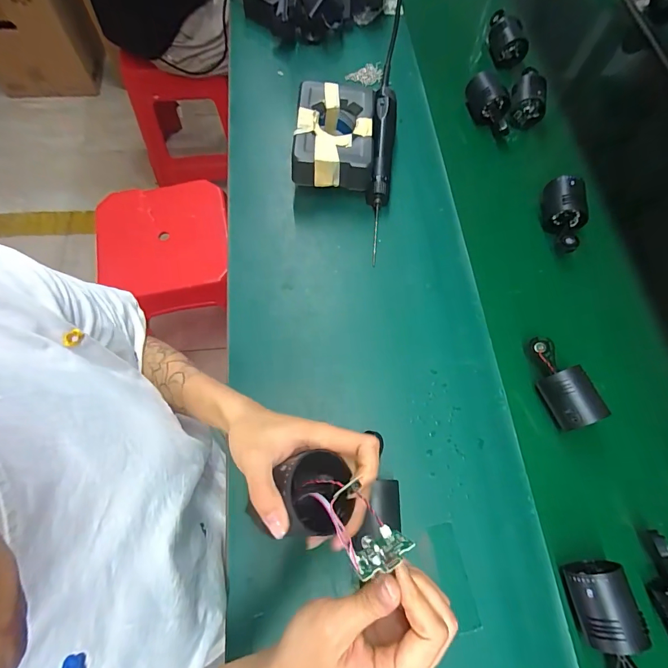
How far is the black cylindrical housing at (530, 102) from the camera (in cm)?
65.9
